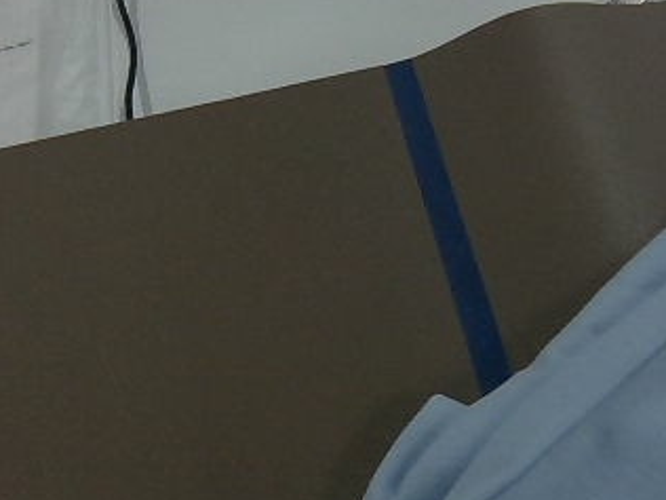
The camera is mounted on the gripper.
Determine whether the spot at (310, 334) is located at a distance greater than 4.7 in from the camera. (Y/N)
Y.
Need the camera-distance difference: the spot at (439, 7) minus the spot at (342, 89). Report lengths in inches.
6.5 in.
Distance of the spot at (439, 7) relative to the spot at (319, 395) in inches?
11.3 in.
